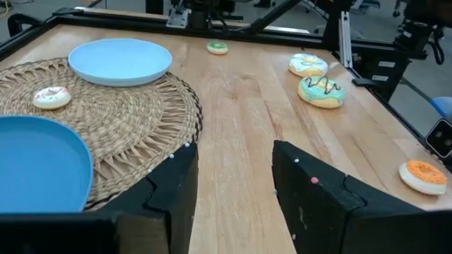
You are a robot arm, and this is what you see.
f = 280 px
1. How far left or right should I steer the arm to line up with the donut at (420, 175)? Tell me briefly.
From here, 24.9 cm right.
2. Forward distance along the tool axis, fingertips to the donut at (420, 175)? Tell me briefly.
Roughly 19.2 cm ahead of the tips.
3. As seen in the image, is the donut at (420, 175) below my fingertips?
Yes.
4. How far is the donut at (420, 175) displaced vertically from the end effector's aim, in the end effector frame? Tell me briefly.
Should be 14.7 cm down.
